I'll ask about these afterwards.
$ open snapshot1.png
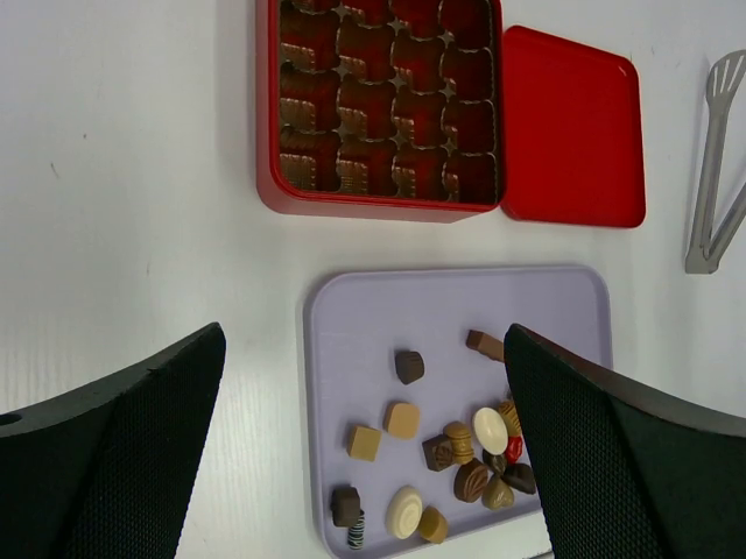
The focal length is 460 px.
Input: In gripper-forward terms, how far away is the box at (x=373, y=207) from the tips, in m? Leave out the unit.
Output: 0.166
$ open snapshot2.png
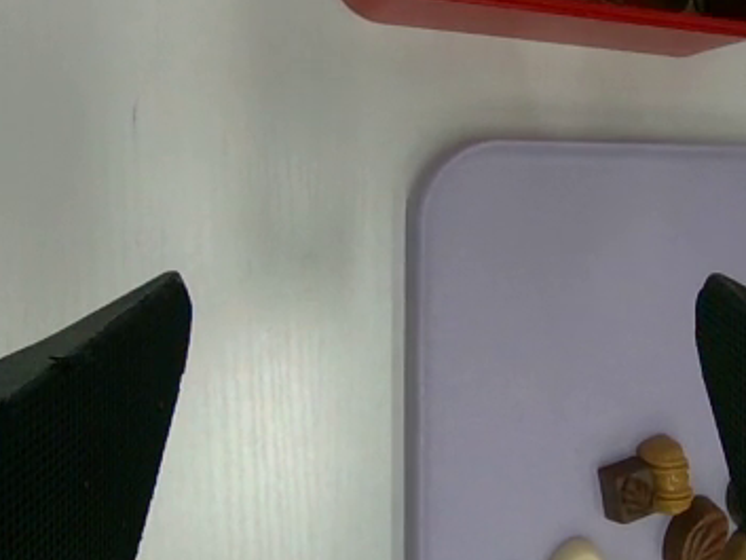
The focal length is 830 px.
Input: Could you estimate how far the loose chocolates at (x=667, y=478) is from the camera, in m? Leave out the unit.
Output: 0.364
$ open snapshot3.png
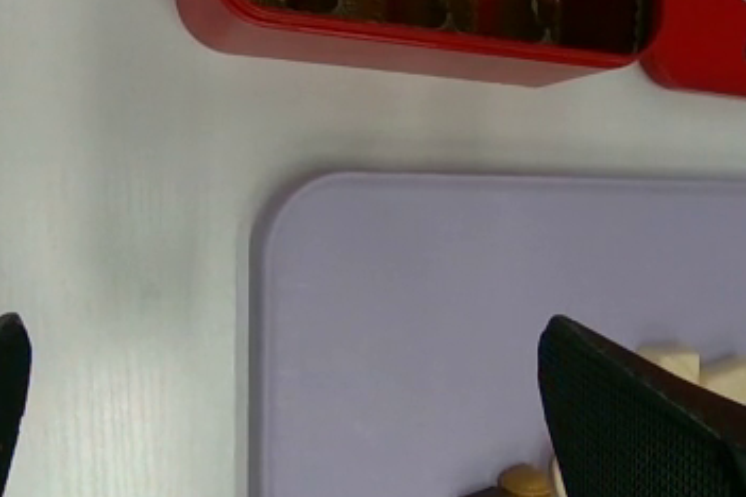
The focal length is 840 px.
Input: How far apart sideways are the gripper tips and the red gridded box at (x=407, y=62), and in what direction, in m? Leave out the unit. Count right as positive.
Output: +0.046
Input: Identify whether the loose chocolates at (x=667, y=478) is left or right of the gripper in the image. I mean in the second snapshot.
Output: right
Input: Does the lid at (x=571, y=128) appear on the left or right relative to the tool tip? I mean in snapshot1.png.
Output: right
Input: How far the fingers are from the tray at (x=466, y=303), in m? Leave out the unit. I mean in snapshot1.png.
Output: 0.264
